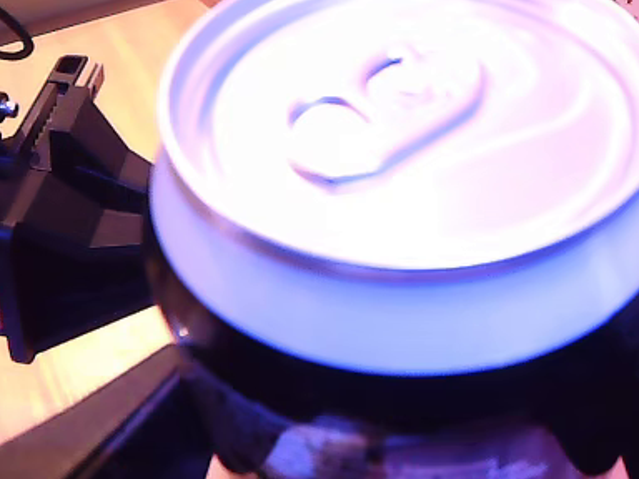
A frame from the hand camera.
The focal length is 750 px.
depth of the point at x=559, y=261: 2.9 in
the point at x=534, y=341–the point at x=386, y=281 distance: 0.6 in
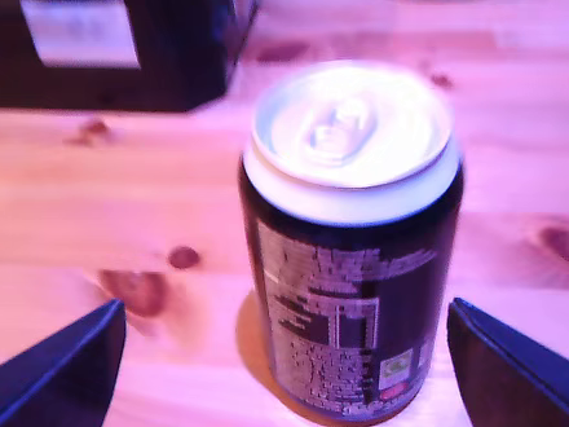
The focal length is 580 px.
depth of the point at x=362, y=202: 5.5 in
the point at x=34, y=102–the point at x=120, y=330 distance: 11.2 in
